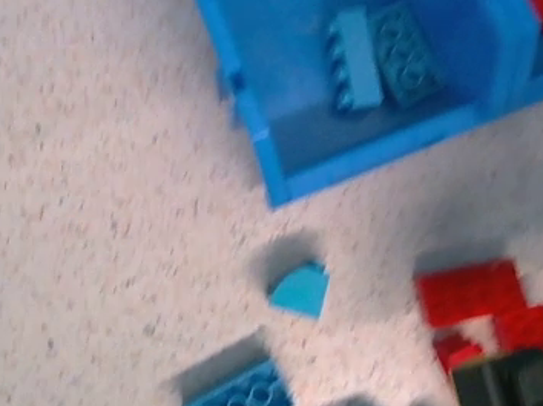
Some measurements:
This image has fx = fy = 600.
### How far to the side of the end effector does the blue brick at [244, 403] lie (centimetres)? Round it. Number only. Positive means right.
-1

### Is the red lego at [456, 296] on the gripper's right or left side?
right

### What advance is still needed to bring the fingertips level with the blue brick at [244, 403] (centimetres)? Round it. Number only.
18

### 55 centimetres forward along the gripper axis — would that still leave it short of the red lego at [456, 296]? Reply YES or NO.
NO

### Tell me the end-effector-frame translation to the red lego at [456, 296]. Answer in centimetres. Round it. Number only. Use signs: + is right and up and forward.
12, -19, 22

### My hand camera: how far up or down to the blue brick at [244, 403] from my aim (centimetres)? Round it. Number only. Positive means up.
-24

